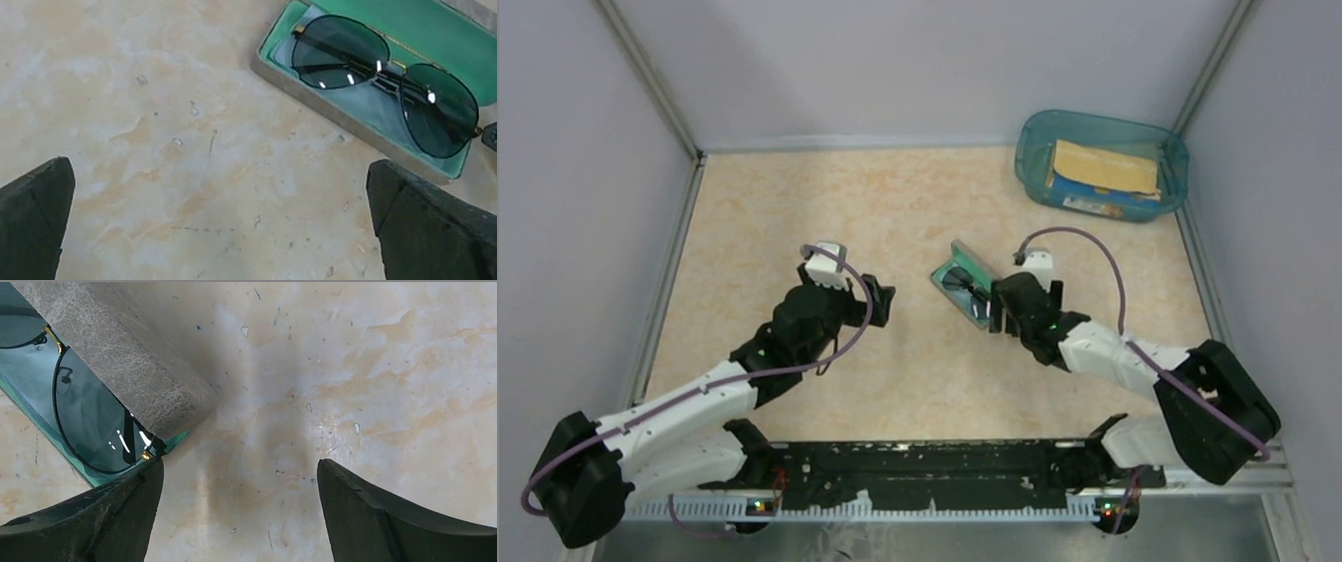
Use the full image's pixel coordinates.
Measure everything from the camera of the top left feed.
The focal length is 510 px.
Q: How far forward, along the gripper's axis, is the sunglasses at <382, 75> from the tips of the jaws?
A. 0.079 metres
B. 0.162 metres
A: B.
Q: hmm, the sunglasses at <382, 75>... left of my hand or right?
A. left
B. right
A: B.
